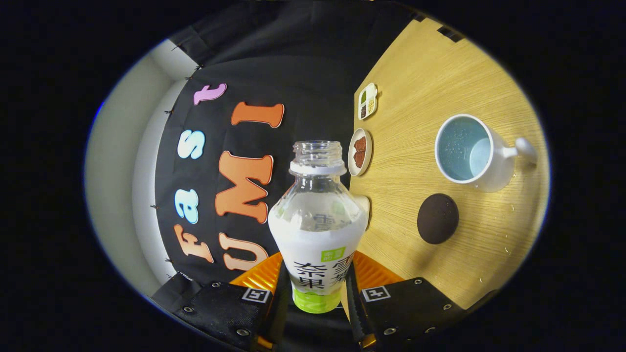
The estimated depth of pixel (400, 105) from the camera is 37.6 centimetres.
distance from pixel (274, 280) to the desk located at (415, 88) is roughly 50.8 centimetres
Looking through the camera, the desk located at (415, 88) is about 29.1 centimetres away.
